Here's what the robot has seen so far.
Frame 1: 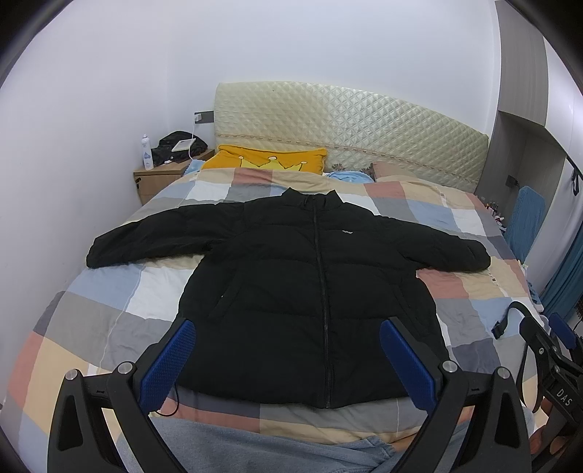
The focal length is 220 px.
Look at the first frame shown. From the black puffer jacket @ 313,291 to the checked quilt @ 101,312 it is 52.4 cm.
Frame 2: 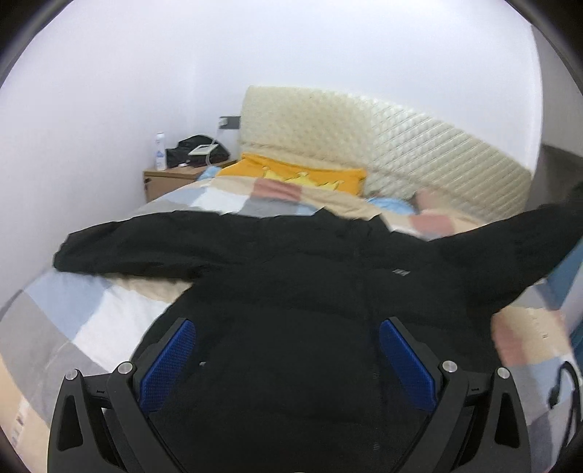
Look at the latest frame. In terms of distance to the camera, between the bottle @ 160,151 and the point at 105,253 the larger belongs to the bottle @ 160,151.
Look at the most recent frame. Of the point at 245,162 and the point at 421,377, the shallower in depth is the point at 421,377.
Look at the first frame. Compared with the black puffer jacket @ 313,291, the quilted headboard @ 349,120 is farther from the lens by 58.6 cm.
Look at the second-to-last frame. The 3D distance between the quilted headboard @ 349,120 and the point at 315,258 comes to 94.3 cm.
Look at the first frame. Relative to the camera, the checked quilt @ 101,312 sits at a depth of 39.5 cm.
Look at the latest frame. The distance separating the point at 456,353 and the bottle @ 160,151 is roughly 137.3 cm.
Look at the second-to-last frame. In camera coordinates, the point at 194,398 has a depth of 29.9 cm.
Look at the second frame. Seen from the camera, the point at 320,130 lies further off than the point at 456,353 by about 71.8 cm.
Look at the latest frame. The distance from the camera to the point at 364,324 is 30.5 cm.
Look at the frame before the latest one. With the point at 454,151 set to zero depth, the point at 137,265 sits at -43.7 cm.
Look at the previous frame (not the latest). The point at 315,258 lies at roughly 54.9 cm from the camera.
